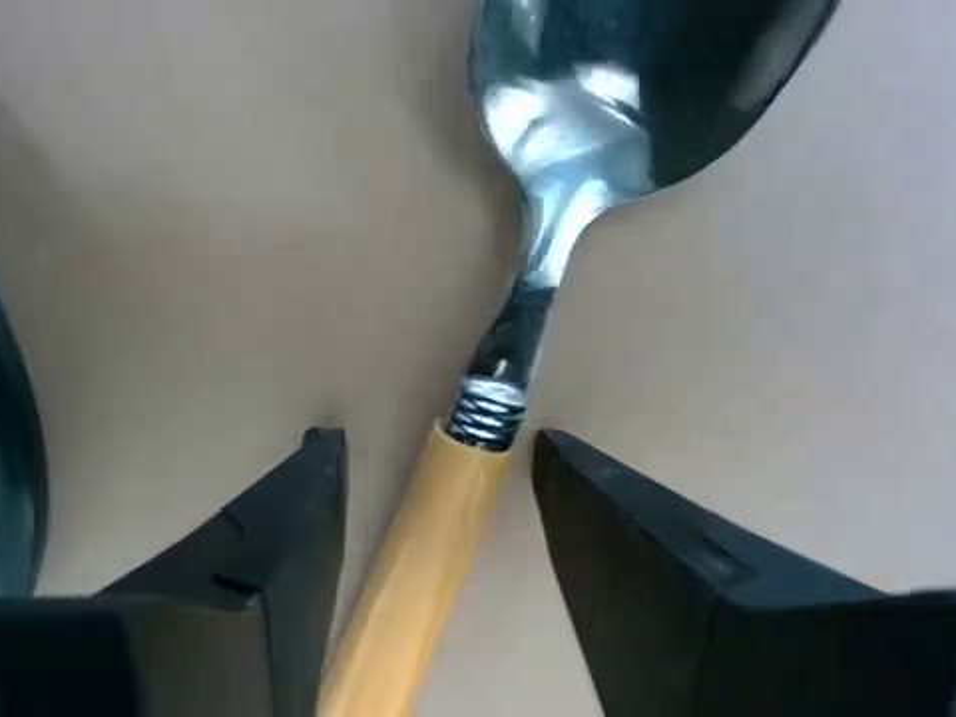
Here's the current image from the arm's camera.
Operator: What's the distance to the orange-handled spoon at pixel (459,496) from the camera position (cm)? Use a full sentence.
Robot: Along the camera's viewing axis, the orange-handled spoon at pixel (459,496) is 9.8 cm out.
